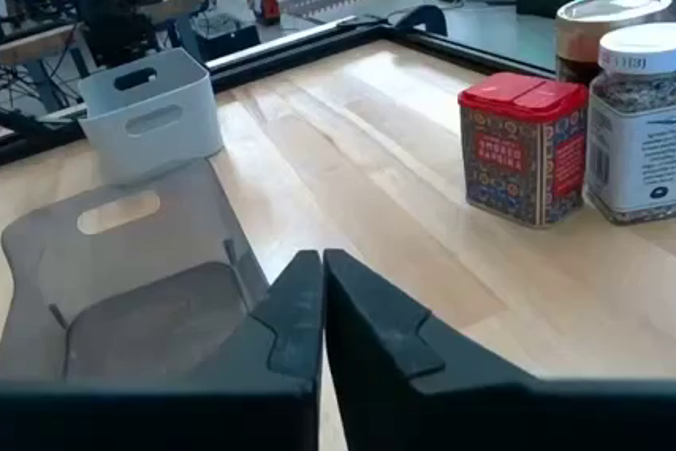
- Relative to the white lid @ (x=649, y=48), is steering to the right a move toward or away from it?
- Toward.
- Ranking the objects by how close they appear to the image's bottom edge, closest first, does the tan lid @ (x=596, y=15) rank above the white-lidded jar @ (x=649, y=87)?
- No.
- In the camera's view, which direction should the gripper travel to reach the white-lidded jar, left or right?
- Right.
